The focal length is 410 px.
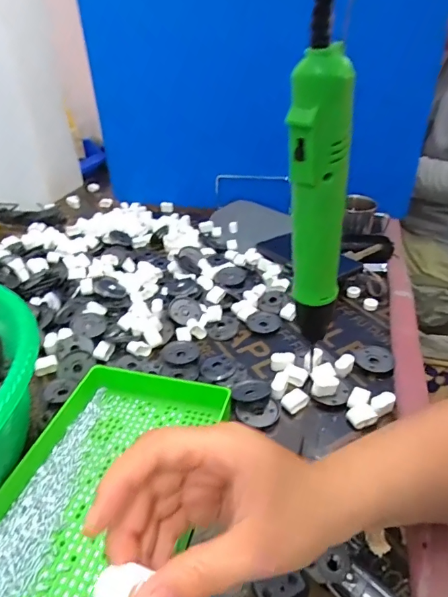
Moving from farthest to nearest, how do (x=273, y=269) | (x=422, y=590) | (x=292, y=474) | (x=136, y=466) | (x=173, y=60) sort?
1. (x=273, y=269)
2. (x=173, y=60)
3. (x=422, y=590)
4. (x=292, y=474)
5. (x=136, y=466)

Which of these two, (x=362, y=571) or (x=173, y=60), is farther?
(x=173, y=60)

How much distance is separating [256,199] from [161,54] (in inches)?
12.79

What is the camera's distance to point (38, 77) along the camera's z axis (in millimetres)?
880

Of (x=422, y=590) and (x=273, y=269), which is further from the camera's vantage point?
(x=273, y=269)

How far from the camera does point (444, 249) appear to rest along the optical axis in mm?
1118

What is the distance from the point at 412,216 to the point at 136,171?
77.7 cm

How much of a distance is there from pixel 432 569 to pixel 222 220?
0.65 m

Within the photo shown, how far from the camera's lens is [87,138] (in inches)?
42.52

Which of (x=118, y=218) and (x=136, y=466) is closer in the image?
(x=136, y=466)

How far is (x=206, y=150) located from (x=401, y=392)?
0.47m

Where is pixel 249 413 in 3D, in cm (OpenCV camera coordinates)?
(2.6, 11.5, 40.9)

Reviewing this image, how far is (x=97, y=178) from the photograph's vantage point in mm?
1021

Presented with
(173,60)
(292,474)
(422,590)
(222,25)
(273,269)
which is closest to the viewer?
(292,474)

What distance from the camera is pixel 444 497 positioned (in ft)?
0.92

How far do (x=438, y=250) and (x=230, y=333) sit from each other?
854 mm

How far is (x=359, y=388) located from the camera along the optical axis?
422 millimetres

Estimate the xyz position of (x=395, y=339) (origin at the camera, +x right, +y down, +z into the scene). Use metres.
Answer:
(0.211, 0.051, 0.503)

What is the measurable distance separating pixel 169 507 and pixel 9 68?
0.93 metres

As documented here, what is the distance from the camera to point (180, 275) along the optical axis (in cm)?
61.6

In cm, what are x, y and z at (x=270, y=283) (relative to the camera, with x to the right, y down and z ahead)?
(6.7, -2.2, 58.5)

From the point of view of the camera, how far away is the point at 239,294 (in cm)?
57.9

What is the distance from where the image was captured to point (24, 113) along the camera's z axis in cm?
88.0
